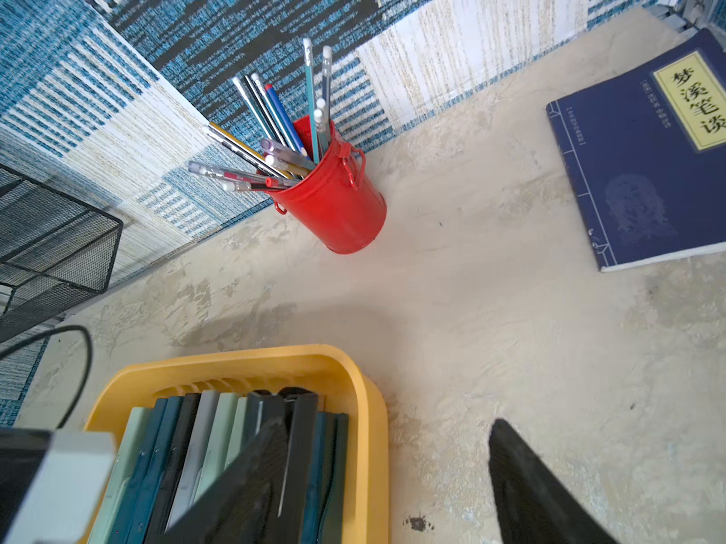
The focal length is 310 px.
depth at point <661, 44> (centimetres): 28.0
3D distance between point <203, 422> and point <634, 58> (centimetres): 56.0
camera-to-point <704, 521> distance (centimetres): 15.8
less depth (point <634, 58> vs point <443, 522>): point <443, 522>
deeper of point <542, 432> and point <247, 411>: point <247, 411>
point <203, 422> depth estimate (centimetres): 32.4
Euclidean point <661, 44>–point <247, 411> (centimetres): 52.8
